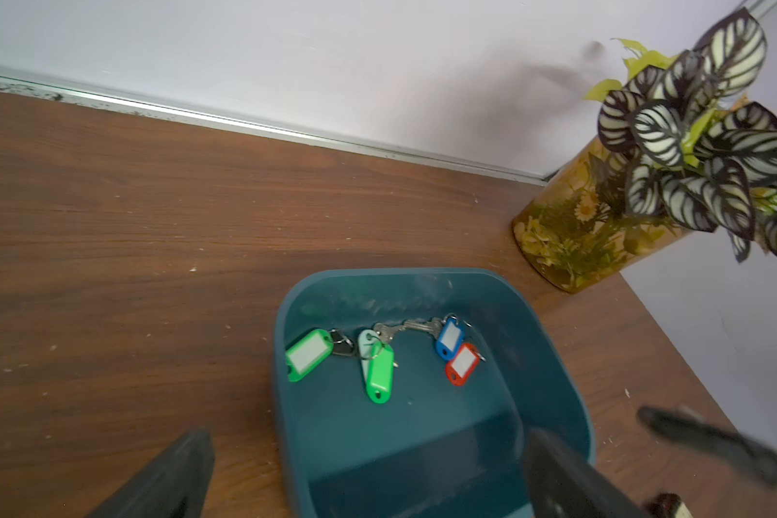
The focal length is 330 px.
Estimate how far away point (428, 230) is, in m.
0.42
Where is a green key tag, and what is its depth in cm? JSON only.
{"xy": [381, 363], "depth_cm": 27.4}
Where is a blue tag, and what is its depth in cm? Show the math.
Pixel: (452, 334)
Endpoints: (442, 358), (458, 320)
Size in pixels = √((458 − 442)² + (358 − 320)²) = 41 px
Physical size ≈ 4.1 cm
Depth = focal length × physical size ÷ size in pixels = 330 × 4.1 ÷ 41 = 33.0 cm
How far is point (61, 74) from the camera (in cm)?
31.2
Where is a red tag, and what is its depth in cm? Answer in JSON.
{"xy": [462, 365], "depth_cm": 31.3}
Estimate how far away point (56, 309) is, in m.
0.21
